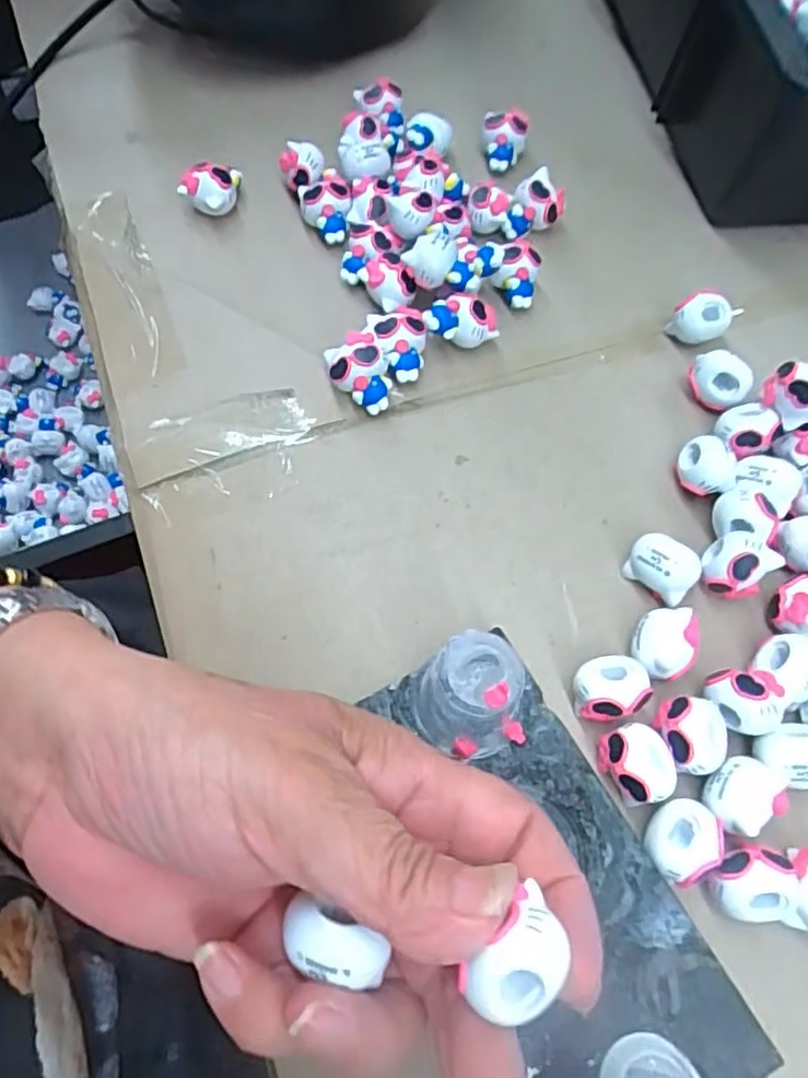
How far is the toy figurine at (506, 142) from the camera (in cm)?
38.4
